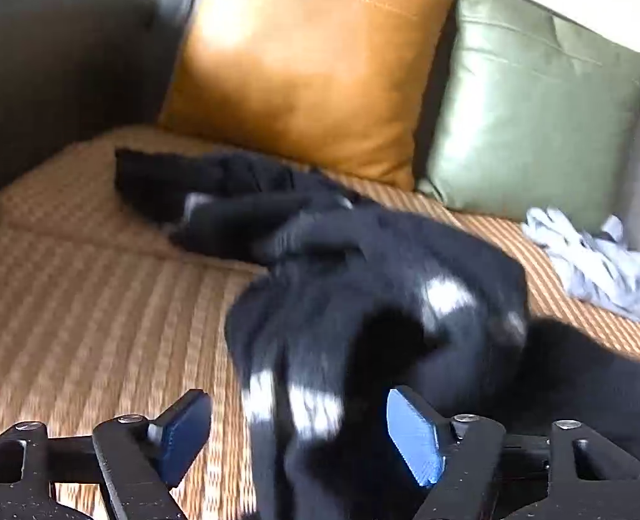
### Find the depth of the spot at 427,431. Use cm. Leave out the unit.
10.1

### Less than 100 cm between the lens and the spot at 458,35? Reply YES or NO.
YES.

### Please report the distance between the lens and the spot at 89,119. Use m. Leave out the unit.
0.625

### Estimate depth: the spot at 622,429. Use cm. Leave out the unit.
23.6

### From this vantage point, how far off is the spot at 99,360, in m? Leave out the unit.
0.271

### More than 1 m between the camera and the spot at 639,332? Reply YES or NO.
NO.

